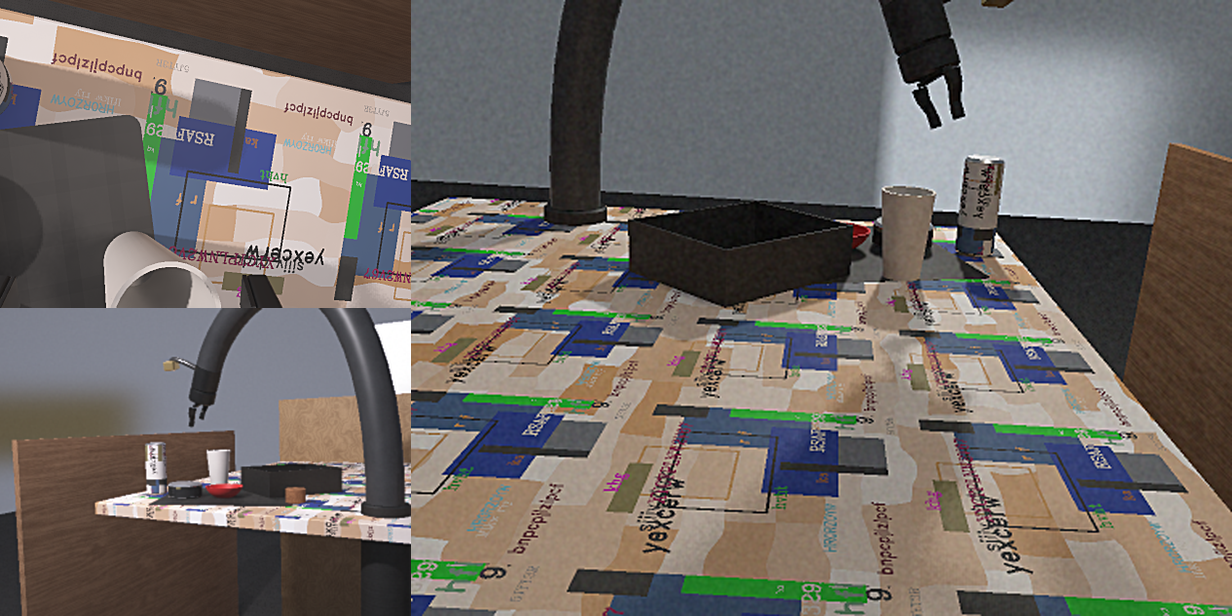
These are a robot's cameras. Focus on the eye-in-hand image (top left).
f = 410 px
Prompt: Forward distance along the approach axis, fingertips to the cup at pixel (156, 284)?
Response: The forward distance from the fingertips along the approach axis to the cup at pixel (156, 284) is 5.5 inches.

